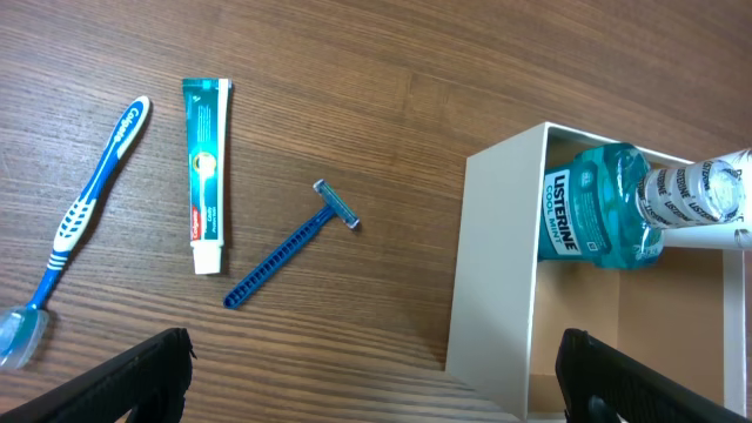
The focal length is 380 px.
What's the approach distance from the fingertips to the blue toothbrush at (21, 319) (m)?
0.105
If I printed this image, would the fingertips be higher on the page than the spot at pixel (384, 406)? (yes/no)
yes
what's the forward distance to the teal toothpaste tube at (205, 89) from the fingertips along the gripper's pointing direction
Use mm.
218
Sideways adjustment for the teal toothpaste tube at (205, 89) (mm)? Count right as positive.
-125
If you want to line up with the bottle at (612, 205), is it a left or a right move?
right
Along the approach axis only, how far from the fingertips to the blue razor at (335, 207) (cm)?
19.1
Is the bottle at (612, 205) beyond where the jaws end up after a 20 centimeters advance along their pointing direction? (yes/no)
no
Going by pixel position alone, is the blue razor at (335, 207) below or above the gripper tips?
above
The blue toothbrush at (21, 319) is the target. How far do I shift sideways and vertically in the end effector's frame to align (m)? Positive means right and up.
-0.213, -0.086
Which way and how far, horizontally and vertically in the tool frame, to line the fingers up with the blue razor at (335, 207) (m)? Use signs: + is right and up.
-0.031, -0.052
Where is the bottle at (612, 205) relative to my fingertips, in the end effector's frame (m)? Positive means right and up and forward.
0.137, -0.020, 0.128
